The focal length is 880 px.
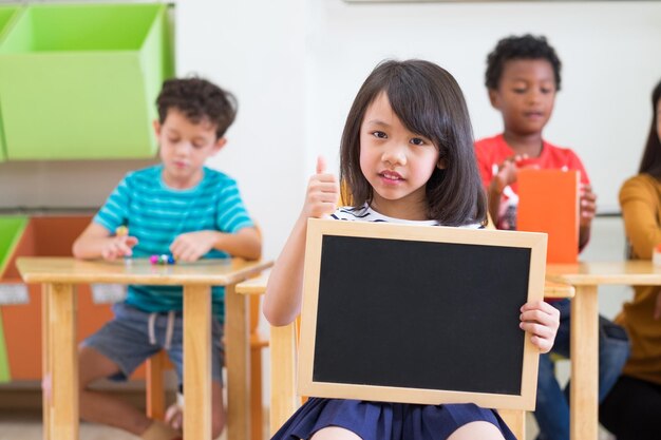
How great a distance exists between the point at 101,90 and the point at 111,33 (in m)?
0.37

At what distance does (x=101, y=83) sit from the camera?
2770mm

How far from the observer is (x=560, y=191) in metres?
2.06

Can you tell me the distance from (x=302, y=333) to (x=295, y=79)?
5.95ft

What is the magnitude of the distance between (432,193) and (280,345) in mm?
457

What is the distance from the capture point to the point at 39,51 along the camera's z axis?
10.3 feet

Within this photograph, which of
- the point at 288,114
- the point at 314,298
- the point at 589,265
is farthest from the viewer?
the point at 288,114

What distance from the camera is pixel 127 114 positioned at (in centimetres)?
280

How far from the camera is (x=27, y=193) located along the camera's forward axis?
3.18m

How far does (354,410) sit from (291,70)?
1.87m

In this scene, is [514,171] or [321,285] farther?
[514,171]

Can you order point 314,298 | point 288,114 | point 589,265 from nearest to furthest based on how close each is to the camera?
1. point 314,298
2. point 589,265
3. point 288,114

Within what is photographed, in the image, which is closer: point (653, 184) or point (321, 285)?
point (321, 285)

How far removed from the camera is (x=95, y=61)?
274 cm

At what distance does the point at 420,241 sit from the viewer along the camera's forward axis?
1.26 metres

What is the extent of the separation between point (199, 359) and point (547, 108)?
125 centimetres

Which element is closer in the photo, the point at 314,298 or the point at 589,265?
the point at 314,298

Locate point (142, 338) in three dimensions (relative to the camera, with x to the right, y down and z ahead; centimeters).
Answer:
(-50, 31, 235)

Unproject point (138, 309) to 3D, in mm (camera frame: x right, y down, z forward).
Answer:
(-522, 244, 2400)

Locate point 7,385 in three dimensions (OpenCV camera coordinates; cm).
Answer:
(-116, 59, 316)

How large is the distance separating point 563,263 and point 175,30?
1584mm

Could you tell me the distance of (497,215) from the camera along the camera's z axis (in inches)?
90.6

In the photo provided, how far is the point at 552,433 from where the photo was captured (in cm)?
221
